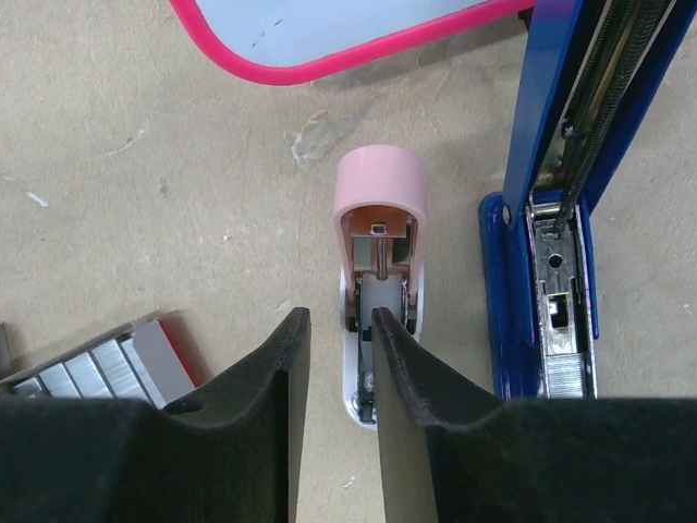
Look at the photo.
Quick one: depth of pixel (123, 204)?
[A] 3.8 centimeters
[B] 8.3 centimeters
[C] 18.2 centimeters
[D] 39.7 centimeters
C

How far does pixel (278, 238) sit from pixel (558, 332)?
[A] 16.7 centimeters
[B] 10.1 centimeters
B

Tell me how far into the scene pixel (558, 332) sits, measured from the camera.
[A] 68.1 centimeters
[B] 14.5 centimeters
[C] 31.4 centimeters
[D] 147.9 centimeters
B

Camera distance of pixel (278, 238)?
[A] 31.1 centimeters
[B] 17.7 centimeters
B

What's nearer the camera in this picture, pixel (498, 163) or pixel (66, 348)?
[A] pixel (66, 348)
[B] pixel (498, 163)
B

